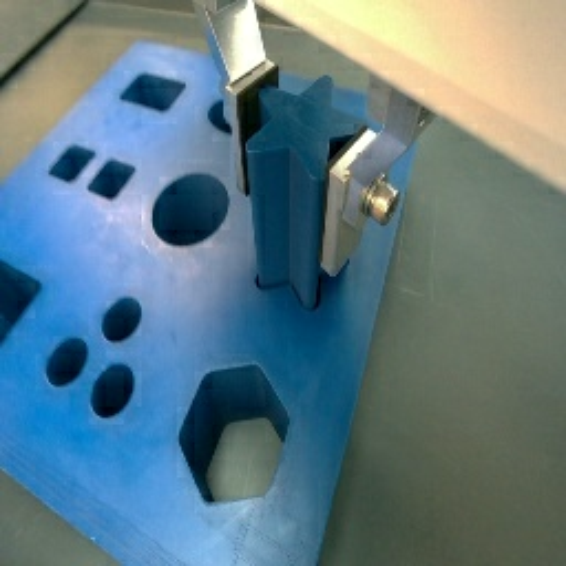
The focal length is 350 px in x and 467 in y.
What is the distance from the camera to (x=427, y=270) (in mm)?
224

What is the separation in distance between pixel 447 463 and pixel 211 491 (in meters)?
0.12

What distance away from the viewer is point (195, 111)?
0.23m

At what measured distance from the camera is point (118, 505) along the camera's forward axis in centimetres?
12.4

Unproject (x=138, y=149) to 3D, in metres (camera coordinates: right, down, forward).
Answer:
(-0.087, -0.063, 0.215)

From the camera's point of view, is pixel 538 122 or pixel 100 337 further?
pixel 100 337

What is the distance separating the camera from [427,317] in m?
0.21

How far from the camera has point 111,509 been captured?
0.406 ft

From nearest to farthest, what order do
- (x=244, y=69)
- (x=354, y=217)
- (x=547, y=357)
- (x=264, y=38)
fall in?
(x=354, y=217)
(x=244, y=69)
(x=547, y=357)
(x=264, y=38)

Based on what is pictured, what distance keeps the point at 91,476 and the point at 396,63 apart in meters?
0.14

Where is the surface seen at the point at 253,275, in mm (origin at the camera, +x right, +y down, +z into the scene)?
(-11, -3, 168)

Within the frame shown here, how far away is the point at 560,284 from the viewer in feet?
0.70

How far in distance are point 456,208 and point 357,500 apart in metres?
0.17

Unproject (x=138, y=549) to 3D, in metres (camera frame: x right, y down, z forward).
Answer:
(-0.048, 0.069, 0.118)

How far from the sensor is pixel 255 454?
0.583 feet

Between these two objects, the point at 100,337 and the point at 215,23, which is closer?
the point at 215,23

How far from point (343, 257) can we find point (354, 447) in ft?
0.29

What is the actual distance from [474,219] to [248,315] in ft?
0.59

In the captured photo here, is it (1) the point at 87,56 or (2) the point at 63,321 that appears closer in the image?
(2) the point at 63,321

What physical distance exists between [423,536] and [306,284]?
0.10 meters

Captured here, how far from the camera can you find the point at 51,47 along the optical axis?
379mm

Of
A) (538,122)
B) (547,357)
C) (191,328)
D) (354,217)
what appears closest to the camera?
(538,122)

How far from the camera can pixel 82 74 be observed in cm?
35.2
